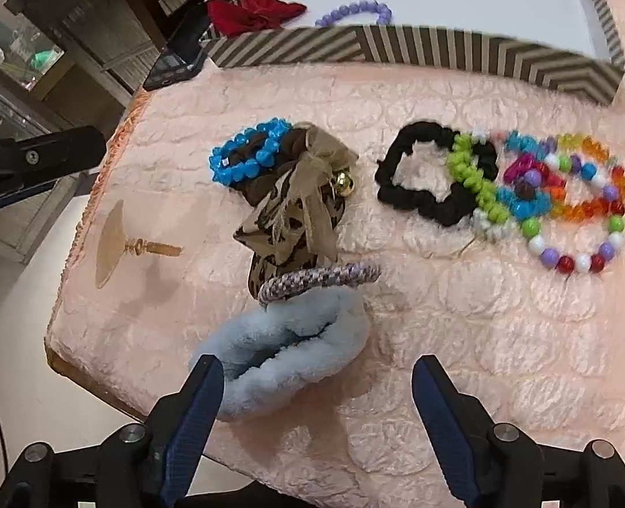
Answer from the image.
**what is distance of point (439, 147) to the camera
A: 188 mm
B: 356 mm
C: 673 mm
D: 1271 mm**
A

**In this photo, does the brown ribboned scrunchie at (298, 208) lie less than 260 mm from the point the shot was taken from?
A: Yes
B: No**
A

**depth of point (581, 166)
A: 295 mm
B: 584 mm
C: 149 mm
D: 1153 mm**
C

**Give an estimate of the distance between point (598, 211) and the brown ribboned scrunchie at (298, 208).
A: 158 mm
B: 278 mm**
A

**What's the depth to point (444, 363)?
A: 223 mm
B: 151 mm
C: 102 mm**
B

